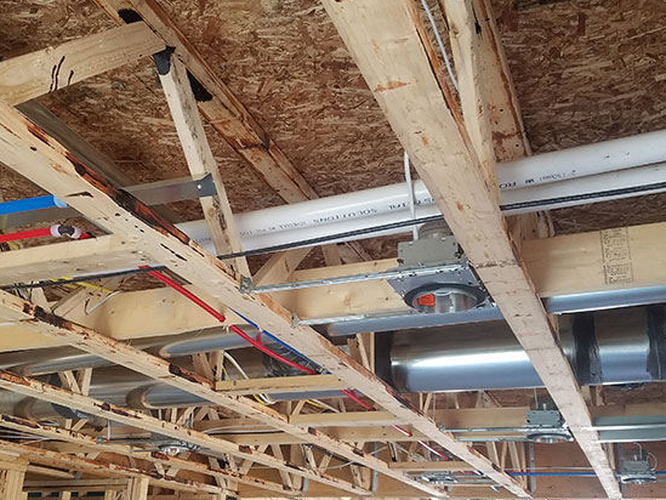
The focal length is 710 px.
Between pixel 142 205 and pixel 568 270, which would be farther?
pixel 568 270

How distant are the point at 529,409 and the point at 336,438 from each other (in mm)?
1110

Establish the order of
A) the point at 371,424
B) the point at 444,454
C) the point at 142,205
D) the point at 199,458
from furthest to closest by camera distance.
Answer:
1. the point at 199,458
2. the point at 444,454
3. the point at 371,424
4. the point at 142,205

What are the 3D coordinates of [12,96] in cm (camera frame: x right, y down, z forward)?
(-61, -29, 135)

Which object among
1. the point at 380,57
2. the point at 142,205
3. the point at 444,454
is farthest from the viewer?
the point at 444,454

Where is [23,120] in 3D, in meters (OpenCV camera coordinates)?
(-0.52, -0.22, 1.20)

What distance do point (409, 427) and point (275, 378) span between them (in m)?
0.98

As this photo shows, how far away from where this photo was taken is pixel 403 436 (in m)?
3.72

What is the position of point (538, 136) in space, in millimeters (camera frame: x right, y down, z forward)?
(607, -335, 2110)

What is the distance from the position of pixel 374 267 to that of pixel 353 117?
0.48 metres

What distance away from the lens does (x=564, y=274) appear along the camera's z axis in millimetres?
1882

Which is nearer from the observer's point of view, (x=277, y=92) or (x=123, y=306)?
(x=277, y=92)

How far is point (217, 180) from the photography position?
1.71m

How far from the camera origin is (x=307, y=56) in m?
1.79

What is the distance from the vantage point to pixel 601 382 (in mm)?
2534

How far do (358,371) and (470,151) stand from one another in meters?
1.29

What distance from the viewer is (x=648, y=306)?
96.6 inches

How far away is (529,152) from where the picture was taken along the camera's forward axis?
205 cm

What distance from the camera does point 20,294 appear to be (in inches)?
82.2

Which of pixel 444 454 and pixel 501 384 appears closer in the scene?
pixel 501 384

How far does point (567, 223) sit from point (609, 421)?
1.08 meters

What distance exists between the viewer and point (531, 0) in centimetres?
159

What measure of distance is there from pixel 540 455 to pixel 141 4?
4.62 m
